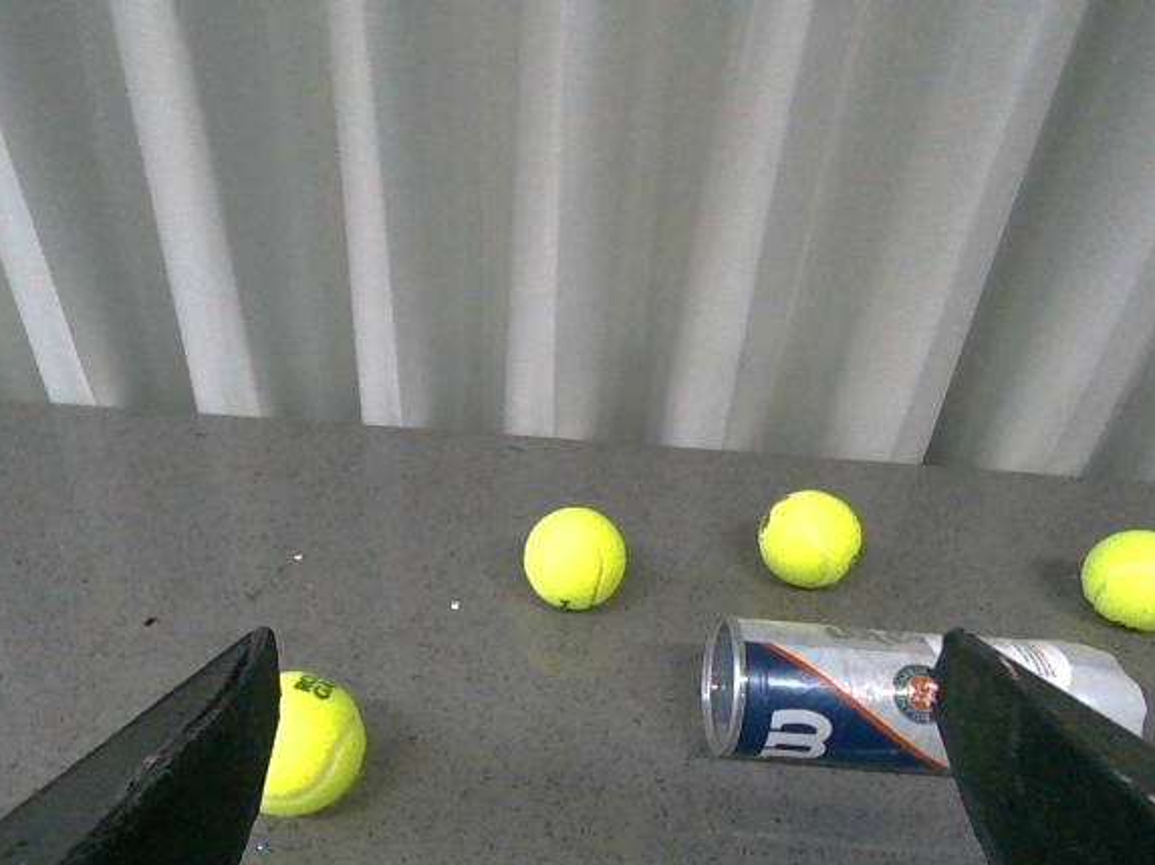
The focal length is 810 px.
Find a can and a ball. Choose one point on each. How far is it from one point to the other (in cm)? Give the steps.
Can: at (799, 694), depth ~ 38.6 cm
Ball: at (1125, 573), depth ~ 53.2 cm
Offset across the image ~ 27.3 cm
Depth offset = 53.2 - 38.6 = 14.6 cm
Straight-line distance = sqrt(offset across the image**2 + depth offset**2) = sqrt(27.3**2 + 14.6**2) = 31.0 cm
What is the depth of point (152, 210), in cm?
66.0
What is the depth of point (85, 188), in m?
0.659
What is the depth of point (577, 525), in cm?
51.6
